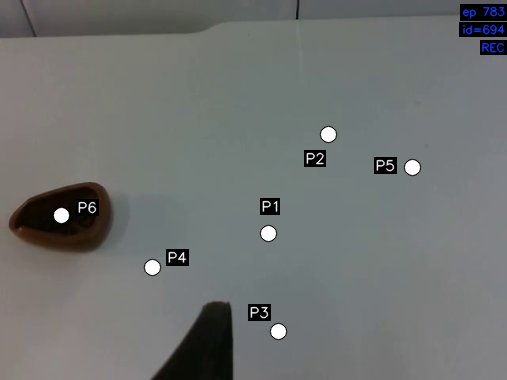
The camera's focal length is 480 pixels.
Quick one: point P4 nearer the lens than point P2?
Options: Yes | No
Yes
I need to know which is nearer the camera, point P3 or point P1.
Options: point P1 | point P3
point P3
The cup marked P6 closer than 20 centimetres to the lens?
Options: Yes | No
No
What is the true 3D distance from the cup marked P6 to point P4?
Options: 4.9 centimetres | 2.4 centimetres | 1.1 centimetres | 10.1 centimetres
10.1 centimetres
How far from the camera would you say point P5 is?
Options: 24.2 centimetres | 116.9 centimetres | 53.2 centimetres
53.2 centimetres
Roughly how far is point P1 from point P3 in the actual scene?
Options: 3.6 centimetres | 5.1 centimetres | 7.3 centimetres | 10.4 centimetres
10.4 centimetres
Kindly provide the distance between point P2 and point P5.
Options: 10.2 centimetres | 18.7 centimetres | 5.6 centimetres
10.2 centimetres
